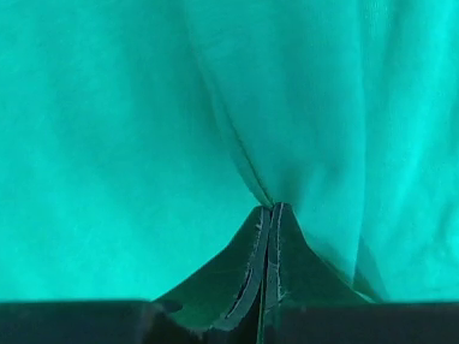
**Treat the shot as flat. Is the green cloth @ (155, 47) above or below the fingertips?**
above

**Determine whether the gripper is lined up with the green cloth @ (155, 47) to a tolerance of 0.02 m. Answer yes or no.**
no

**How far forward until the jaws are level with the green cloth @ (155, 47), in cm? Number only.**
4.6

